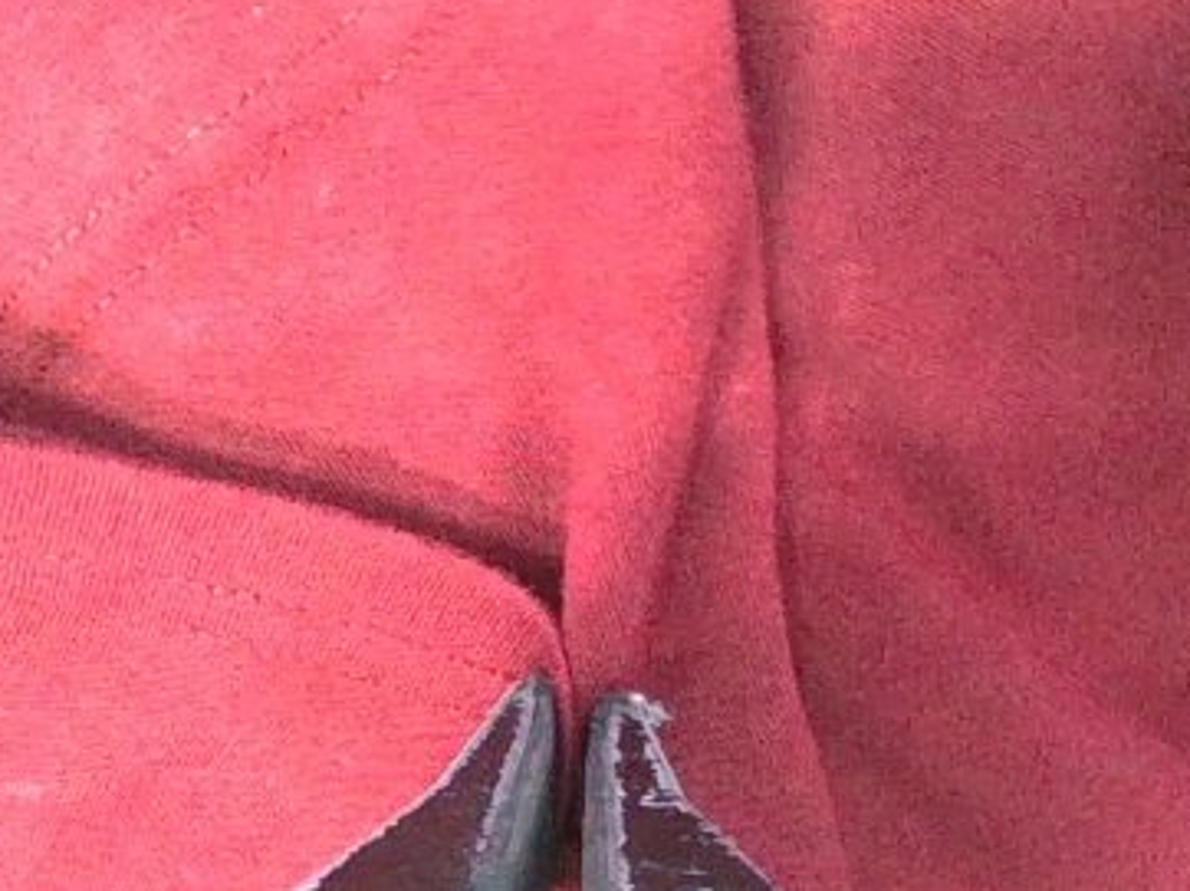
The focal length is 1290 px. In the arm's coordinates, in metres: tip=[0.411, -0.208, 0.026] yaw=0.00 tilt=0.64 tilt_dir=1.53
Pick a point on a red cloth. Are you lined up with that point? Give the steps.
Red cloth: at (997, 287)
Where the gripper would land, going straight down: (579, 713)
Gap right in the picture ≈ 0.045 m
Gap up in the picture ≈ 0.050 m
Picture right, in the arm's axes = (cos(yaw), sin(yaw)) = (cos(0.00), sin(0.00)) = (1.000, 0.000)
Picture up, in the arm's axes = (-sin(yaw), cos(yaw)) = (0.000, 1.000)
Move = gap right * picture right + gap up * picture up = 0.045 * (1.000, 0.000) + 0.050 * (0.000, 1.000) = (0.045, 0.050) m
New position = tip + move = (0.411, -0.208) + (0.045, 0.050) = (0.456, -0.158) m
Distance to move = sqrt(0.045^2 + 0.050^2) = 0.067 m
Lined up (within 0.02 m)? 0.067 >= 0.02, so no
